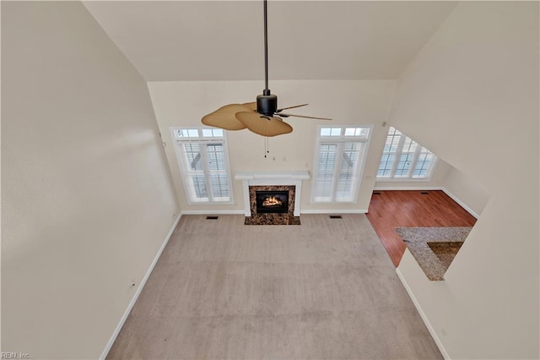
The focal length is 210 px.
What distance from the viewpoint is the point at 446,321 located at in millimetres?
2834

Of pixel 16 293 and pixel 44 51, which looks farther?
pixel 44 51

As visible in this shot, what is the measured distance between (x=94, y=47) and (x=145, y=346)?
4.13 metres

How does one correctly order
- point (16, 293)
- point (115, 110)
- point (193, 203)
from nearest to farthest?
point (16, 293), point (115, 110), point (193, 203)

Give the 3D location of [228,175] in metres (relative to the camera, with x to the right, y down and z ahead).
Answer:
(-1.01, -0.11, 5.13)

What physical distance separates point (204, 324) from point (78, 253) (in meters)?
1.98

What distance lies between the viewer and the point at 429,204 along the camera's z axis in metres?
6.01

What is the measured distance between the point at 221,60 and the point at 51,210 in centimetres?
307

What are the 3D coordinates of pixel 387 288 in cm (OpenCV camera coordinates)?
(207, 191, 373)

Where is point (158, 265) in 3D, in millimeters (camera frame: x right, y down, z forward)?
(-2211, 1694, 4199)

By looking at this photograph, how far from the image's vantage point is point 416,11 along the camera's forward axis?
107 inches

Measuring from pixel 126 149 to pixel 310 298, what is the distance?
3.90 metres

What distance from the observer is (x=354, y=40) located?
3.18m

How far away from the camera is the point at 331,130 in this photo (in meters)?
4.66

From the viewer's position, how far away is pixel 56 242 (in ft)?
7.38

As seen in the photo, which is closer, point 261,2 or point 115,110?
point 261,2

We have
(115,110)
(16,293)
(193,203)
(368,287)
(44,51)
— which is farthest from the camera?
(193,203)

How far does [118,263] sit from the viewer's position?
316 cm

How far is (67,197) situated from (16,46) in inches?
58.8

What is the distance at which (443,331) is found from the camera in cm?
289

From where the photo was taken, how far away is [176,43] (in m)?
3.23

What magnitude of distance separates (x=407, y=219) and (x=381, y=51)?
4069 mm
